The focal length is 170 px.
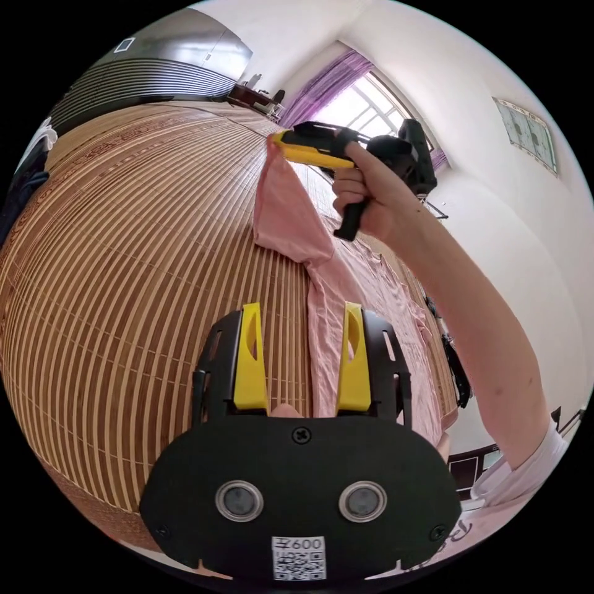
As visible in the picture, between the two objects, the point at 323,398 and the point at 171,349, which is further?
the point at 323,398

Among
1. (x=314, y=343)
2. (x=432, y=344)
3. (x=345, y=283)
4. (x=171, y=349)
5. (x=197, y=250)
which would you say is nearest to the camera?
(x=171, y=349)

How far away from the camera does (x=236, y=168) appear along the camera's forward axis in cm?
37.0

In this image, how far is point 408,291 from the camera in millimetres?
852

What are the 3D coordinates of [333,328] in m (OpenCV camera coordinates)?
(0.064, 0.049, 0.339)

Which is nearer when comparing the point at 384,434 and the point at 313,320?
the point at 384,434

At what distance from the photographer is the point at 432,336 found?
2.828 ft

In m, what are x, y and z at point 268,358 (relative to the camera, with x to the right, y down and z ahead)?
(-0.047, 0.079, 0.243)

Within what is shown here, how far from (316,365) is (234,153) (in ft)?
2.04

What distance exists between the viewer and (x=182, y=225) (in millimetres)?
220

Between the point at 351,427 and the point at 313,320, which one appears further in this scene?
the point at 313,320

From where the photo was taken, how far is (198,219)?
243 millimetres

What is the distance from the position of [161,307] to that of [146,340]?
0.04 meters

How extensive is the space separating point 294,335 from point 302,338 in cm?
1.7

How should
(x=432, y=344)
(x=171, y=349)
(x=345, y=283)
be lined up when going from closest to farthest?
(x=171, y=349)
(x=345, y=283)
(x=432, y=344)

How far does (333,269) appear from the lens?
16.23 inches

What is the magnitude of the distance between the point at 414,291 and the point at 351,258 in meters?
0.74

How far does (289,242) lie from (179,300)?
23.1cm

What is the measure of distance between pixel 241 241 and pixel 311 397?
0.28 m

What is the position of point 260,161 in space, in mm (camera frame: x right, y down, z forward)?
(-136, -486, 477)

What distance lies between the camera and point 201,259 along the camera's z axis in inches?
8.91

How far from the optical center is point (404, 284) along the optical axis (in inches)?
33.42

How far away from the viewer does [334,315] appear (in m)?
0.35
